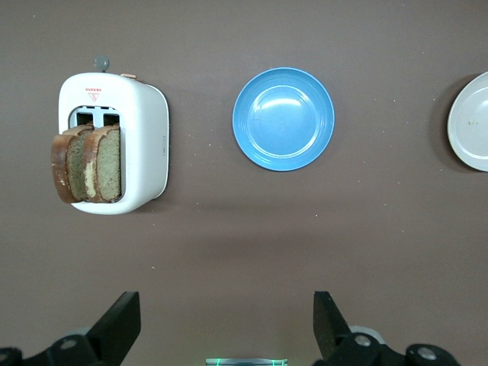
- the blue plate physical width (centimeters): 19.8
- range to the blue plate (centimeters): 59.0
